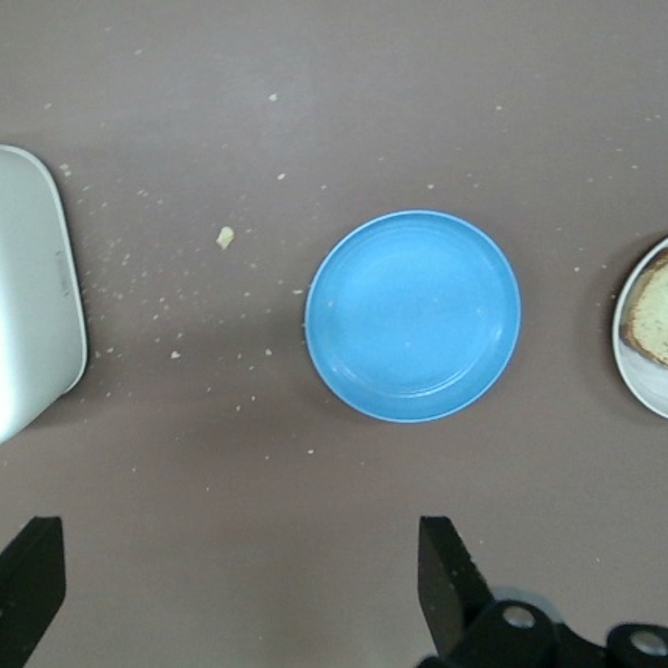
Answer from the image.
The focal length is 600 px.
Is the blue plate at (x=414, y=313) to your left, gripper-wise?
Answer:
No.
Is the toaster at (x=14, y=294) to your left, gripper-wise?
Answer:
Yes.
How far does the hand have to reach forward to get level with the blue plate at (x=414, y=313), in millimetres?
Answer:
410 millimetres.
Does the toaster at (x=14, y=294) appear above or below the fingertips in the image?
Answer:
Above.
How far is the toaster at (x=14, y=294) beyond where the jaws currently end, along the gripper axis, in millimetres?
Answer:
263 millimetres.
